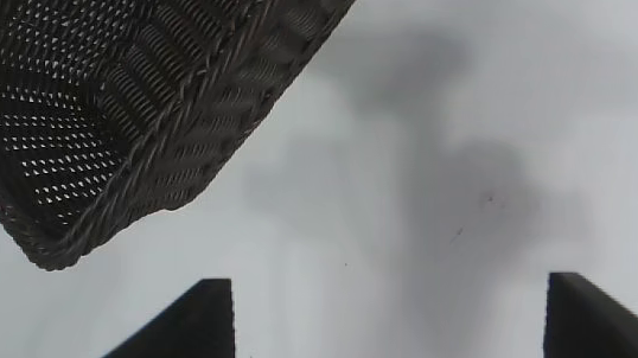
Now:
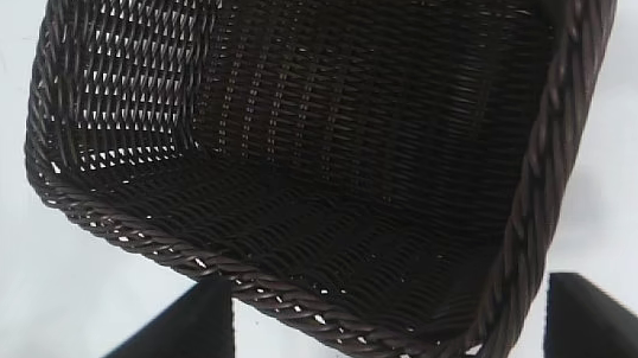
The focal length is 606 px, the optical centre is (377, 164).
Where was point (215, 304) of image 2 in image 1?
on the gripper
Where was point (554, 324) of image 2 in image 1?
on the gripper
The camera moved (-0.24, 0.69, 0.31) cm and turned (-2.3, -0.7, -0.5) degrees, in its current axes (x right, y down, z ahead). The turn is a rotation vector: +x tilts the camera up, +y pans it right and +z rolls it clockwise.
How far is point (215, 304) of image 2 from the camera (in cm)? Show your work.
Match in image 1: it moves with the camera, so can't triangulate
Depth ≈ 10.8 cm
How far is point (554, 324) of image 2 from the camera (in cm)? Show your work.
Match in image 1: it moves with the camera, so can't triangulate
Depth ≈ 11.6 cm
